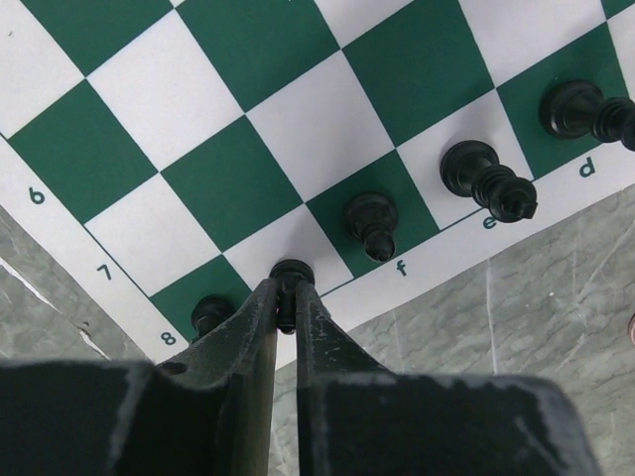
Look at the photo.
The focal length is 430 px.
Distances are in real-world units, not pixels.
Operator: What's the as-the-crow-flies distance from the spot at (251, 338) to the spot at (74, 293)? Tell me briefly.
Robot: 0.114 meters
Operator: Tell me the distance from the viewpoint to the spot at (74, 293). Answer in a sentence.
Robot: The depth is 0.169 meters.
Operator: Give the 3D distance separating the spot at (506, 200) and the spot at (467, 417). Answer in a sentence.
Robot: I'd say 0.095 meters.
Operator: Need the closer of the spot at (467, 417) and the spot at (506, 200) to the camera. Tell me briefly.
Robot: The spot at (467, 417), by the look of it.
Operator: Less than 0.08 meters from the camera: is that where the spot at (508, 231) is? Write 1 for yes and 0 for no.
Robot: 0
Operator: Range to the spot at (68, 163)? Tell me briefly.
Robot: Somewhere near 0.147 meters.
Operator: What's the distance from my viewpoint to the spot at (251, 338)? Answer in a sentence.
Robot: The spot at (251, 338) sits about 0.092 meters away.
